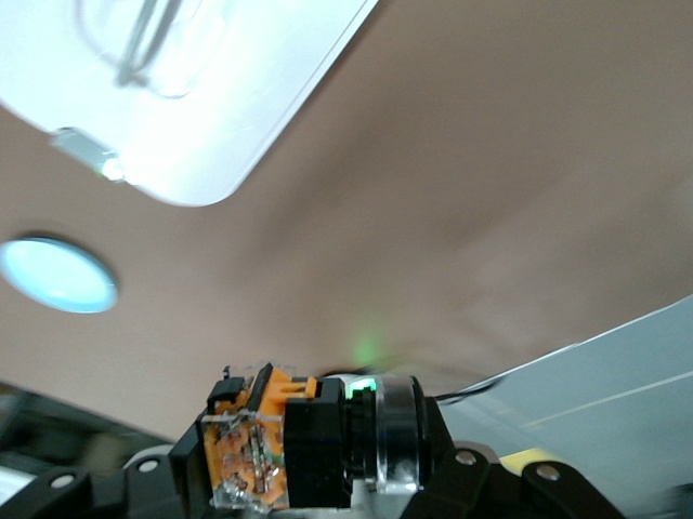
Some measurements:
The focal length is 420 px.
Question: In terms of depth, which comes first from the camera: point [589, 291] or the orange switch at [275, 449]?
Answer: the orange switch at [275, 449]

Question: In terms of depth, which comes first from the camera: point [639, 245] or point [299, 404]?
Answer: point [299, 404]

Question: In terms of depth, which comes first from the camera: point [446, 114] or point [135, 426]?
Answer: point [446, 114]

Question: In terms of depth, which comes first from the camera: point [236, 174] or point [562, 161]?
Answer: point [236, 174]

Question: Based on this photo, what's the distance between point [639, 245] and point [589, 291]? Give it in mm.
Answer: 105 mm

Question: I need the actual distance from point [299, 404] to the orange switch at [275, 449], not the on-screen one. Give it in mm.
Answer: 14 mm

